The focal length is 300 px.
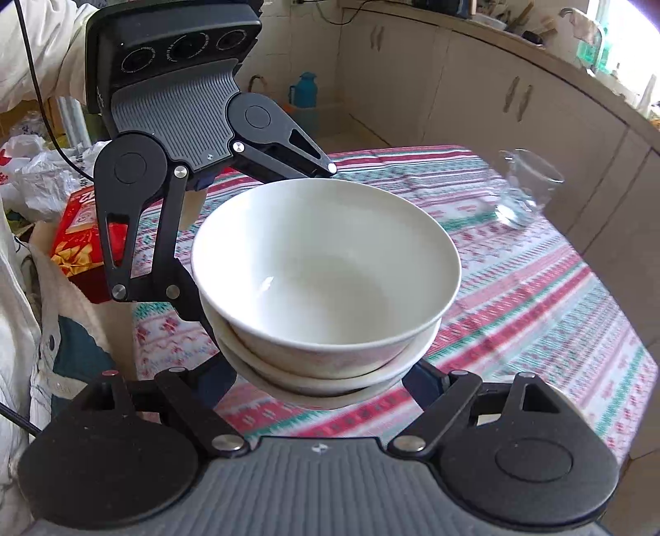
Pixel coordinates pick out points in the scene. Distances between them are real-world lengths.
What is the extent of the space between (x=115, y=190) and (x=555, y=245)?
510 mm

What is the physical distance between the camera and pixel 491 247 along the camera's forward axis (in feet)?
1.108

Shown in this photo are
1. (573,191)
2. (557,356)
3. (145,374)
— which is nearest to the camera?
(145,374)

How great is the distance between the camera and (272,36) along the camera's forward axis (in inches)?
49.58

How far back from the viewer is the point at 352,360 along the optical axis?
0.267 feet

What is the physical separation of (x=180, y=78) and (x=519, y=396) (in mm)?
201

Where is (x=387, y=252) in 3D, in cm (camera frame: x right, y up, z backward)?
(3.2, 1.5, -14.4)

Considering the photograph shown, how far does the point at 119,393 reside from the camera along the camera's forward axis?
0.069 m

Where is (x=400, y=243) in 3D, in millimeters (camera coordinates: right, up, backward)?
(38, 19, -140)

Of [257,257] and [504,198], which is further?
[504,198]

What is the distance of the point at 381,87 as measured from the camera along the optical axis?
1297 mm

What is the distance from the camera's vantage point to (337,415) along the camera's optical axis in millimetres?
206

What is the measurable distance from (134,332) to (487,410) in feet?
0.854

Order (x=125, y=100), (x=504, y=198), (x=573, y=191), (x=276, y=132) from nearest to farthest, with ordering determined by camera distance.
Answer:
(x=125, y=100) → (x=276, y=132) → (x=504, y=198) → (x=573, y=191)

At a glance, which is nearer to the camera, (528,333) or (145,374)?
(145,374)

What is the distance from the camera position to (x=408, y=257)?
13.6 centimetres

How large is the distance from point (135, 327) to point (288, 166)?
18.7cm

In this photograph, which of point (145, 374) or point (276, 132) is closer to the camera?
point (276, 132)

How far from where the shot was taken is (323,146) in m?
1.535

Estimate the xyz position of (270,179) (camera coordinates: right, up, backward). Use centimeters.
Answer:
(-2.9, 6.2, -17.7)

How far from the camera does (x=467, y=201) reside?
395mm

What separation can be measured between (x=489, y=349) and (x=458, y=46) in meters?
1.148

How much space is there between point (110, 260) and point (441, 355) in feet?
0.807
